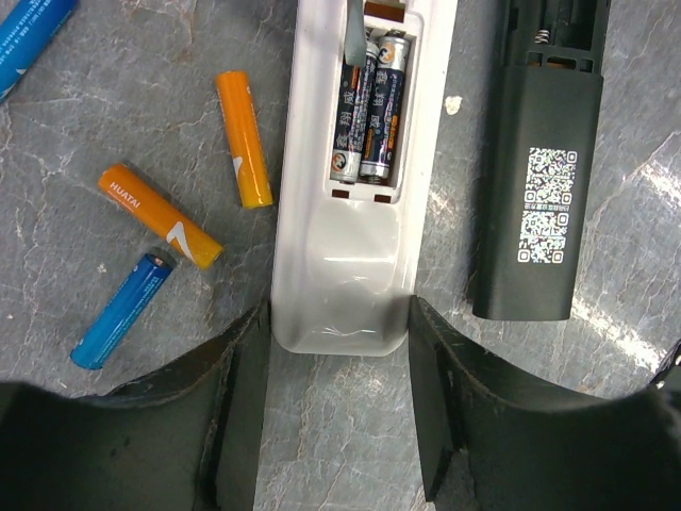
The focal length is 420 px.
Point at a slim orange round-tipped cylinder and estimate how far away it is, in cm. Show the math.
Pixel: (232, 82)
Endpoints: (229, 71), (258, 206)
Apparent span = sqrt((258 - 229)**2 + (206 - 71)**2) = 138 px
True span ~ 4.3 cm
Depth = focal length * true span / apparent span = 420 * 4.3 / 138 = 13.1 cm
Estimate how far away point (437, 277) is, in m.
0.162
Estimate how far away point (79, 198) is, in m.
0.136
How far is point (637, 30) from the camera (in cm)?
15.8
